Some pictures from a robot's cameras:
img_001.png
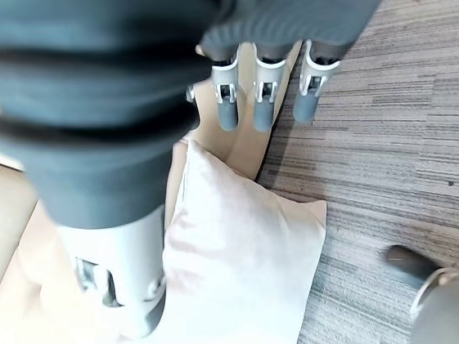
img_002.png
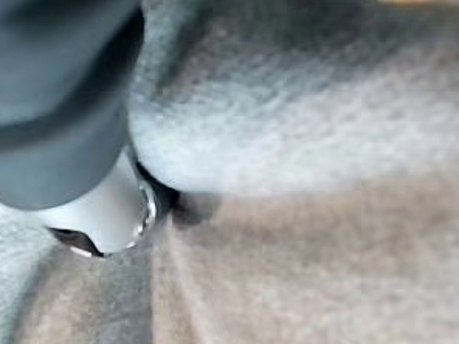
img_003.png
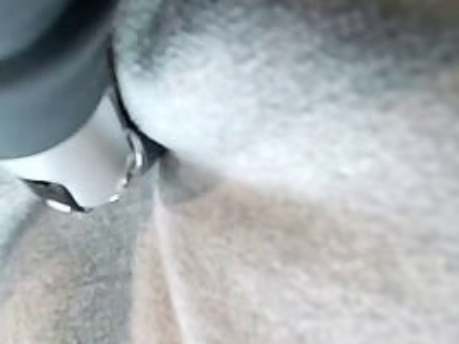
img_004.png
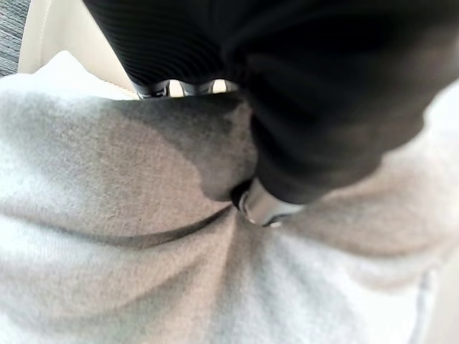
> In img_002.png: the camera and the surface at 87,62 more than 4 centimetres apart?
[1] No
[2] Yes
[2] Yes
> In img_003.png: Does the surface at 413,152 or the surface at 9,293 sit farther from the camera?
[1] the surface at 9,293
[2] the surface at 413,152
[1] the surface at 9,293
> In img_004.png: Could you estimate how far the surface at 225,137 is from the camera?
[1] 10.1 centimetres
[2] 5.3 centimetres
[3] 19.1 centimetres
[1] 10.1 centimetres
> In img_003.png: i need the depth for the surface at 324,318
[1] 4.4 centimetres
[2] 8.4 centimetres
[2] 8.4 centimetres
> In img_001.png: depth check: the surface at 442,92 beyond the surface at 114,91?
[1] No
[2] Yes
[2] Yes
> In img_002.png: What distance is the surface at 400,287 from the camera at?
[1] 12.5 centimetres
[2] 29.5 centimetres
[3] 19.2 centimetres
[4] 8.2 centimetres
[4] 8.2 centimetres
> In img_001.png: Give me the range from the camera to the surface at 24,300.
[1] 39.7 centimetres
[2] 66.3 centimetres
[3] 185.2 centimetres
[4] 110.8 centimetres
[2] 66.3 centimetres
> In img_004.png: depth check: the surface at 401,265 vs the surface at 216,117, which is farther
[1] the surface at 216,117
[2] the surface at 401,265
[2] the surface at 401,265
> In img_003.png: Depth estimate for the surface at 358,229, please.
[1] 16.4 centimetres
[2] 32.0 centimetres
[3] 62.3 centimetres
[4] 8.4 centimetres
[4] 8.4 centimetres
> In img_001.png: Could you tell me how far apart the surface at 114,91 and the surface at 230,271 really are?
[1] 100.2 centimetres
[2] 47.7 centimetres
[2] 47.7 centimetres
